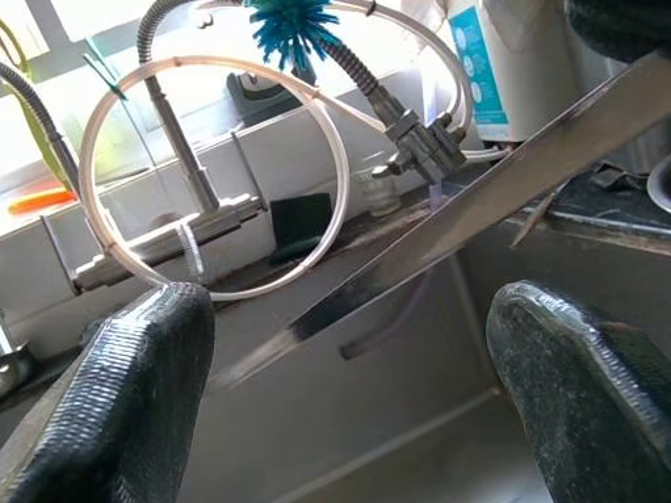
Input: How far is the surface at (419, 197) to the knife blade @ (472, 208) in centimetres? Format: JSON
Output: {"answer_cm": 43.8}
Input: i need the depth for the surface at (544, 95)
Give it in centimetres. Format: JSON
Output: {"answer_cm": 43.1}
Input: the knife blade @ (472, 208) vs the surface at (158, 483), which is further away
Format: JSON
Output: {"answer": "knife blade @ (472, 208)"}
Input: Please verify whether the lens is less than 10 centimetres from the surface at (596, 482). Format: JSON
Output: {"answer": true}
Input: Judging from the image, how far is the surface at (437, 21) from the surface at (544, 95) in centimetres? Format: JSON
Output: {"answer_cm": 13.4}
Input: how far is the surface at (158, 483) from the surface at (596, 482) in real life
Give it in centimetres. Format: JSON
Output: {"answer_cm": 5.7}
